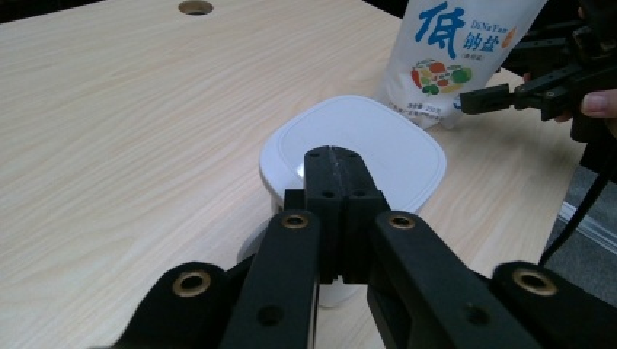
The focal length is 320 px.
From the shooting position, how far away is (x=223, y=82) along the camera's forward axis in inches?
14.02

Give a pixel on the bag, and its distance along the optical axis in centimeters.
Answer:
[456, 50], 27.5 centimeters

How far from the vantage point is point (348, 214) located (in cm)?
8.4

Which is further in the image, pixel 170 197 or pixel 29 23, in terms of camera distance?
pixel 29 23

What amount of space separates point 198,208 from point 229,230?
3.2cm

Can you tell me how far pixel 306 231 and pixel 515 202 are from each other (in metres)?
0.30

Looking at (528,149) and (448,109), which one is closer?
(448,109)

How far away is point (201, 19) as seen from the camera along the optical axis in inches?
17.26

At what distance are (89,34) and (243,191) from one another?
0.31 meters

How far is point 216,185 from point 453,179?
0.733 feet

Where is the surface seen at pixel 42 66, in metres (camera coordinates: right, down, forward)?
(-0.286, -0.117, 0.337)

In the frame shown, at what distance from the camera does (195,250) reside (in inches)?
9.09

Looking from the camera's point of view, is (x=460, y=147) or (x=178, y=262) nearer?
(x=178, y=262)

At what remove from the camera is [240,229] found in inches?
9.70

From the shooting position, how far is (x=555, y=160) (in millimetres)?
346

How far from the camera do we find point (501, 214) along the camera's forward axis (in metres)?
0.29

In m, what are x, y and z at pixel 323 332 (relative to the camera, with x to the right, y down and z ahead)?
(0.010, 0.104, 0.208)

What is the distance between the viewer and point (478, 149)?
34.1 centimetres
